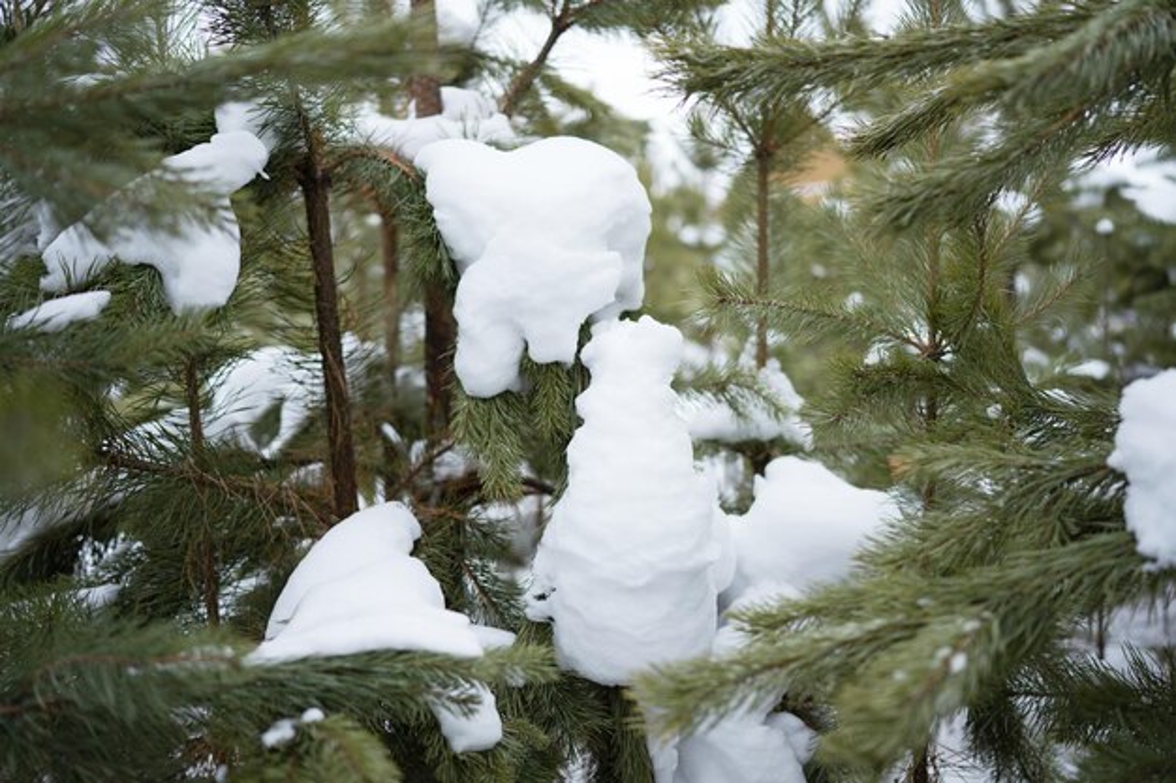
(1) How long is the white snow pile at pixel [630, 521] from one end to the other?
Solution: 0.44 meters
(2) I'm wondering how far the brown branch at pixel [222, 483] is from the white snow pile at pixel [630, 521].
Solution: 0.55 meters
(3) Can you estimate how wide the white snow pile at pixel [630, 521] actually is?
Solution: 0.20 meters
